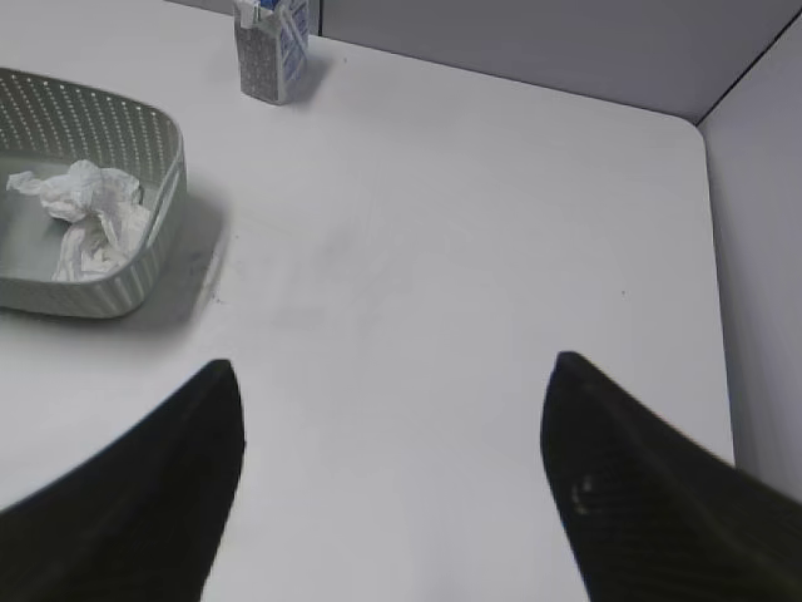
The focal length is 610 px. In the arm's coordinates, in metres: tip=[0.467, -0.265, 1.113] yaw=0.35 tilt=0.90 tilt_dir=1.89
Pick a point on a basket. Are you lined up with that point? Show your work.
Basket: at (57, 124)
Where the gripper would land, going straight down: (374, 536)
Gap right in the image ≈ -0.229 m
Gap up in the image ≈ 0.275 m
Image right, in the arm's axes = (cos(yaw), sin(yaw)) = (cos(0.35), sin(0.35)) = (0.939, 0.343)
Image up, in the arm's axes = (-sin(yaw), cos(yaw)) = (-0.343, 0.939)
Move = gap right × image right + gap up × image up = -0.229 × (0.939, 0.343) + 0.275 × (-0.343, 0.939) = (-0.309, 0.180) m
Goal = tip + move = (0.467, -0.265) + (-0.309, 0.180) = (0.158, -0.085) m
Length of the move = √((-0.309)² + 0.180²) = 0.358 m
Lined up (within 0.02 m)? 0.358 ≥ 0.02, so no
